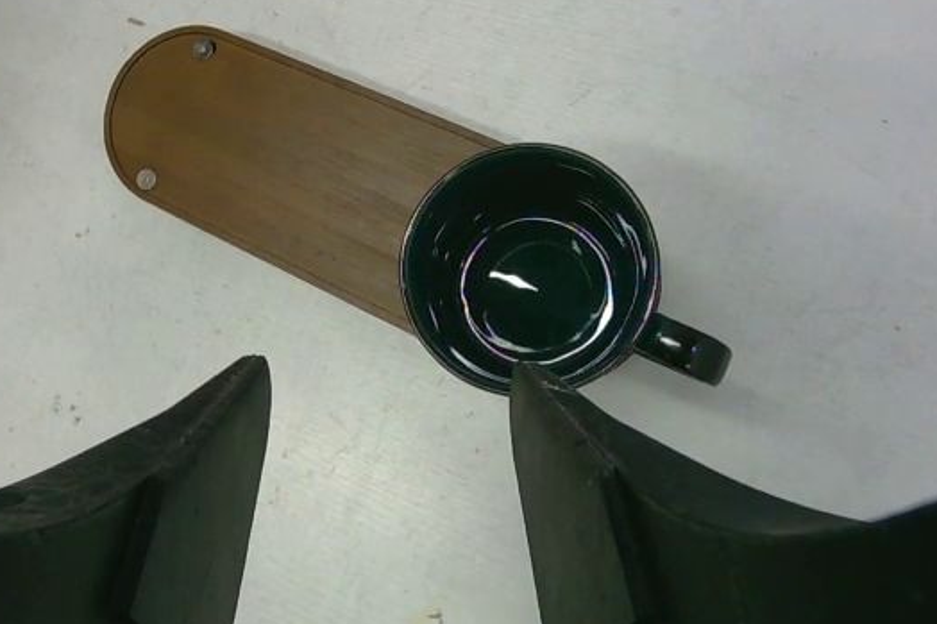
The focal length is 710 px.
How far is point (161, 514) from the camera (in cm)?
8.2
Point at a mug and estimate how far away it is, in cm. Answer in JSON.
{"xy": [530, 252], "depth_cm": 31.6}
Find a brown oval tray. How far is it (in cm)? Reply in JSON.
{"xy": [306, 168], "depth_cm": 35.5}
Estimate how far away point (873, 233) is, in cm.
31.7
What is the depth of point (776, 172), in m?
0.328
